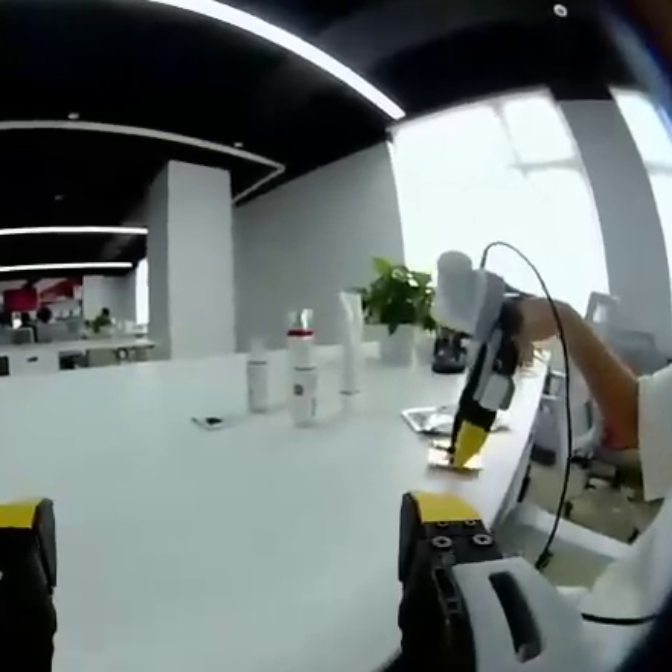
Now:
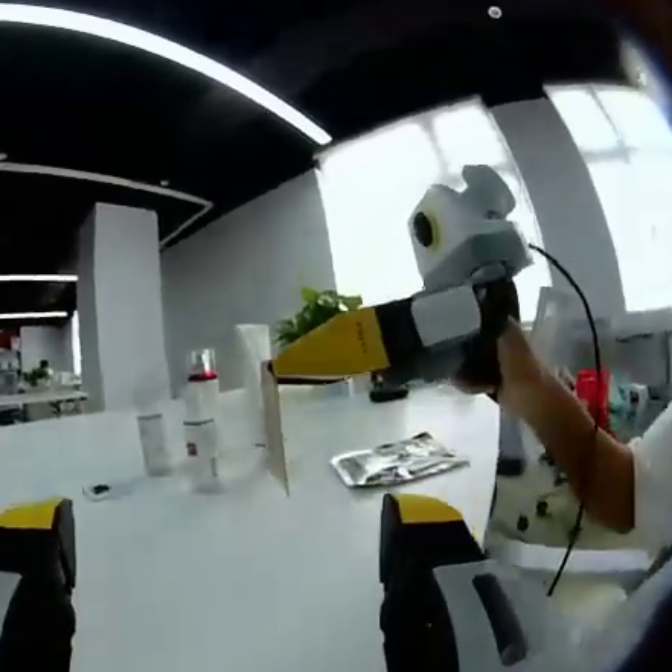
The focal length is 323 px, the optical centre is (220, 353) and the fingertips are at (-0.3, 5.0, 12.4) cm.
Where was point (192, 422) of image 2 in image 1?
[302, 368]
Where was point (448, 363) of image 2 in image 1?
[490, 345]
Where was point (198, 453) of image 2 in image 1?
[304, 393]
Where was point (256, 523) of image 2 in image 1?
[342, 460]
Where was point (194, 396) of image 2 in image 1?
[304, 347]
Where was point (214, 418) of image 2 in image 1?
[316, 366]
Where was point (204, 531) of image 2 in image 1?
[301, 462]
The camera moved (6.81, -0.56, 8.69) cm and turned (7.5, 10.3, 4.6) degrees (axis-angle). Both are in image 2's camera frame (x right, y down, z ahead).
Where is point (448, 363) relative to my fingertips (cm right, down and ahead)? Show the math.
In image 1: (490, 345)
Lens distortion: too large to triangulate
Estimated depth ~ 13.3 cm
Right of the camera ~ 11.5 cm
Down from the camera ~ 0.5 cm
From the fingertips = (right, down, depth) - fingertips = (11.5, 0.5, 13.3) - (-0.3, 5.0, 12.4) = (11.8, -4.5, 0.9) cm
Between the fingers? no
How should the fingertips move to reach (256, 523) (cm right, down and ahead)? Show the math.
In image 1: (342, 460)
Lens distortion: too large to triangulate
Estimated depth ~ 26.5 cm
Right of the camera ~ 3.3 cm
Down from the camera ~ 15.5 cm
From the fingertips = (right, down, depth) - fingertips = (3.3, 15.5, 26.5) - (-0.3, 5.0, 12.4) = (3.6, 10.5, 14.1) cm
Between the fingers? no
